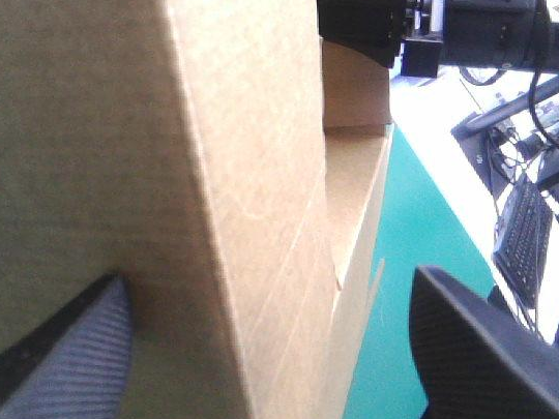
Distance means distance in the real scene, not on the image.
how far apart the point at (226, 334) and the point at (154, 415)
41 millimetres.
camera distance: the point at (31, 413) less than the point at (52, 270)? (yes/no)
Yes.
what is distance of the point at (443, 295) to the camera
103 millimetres.
Estimate depth: the point at (64, 389).
86 millimetres.
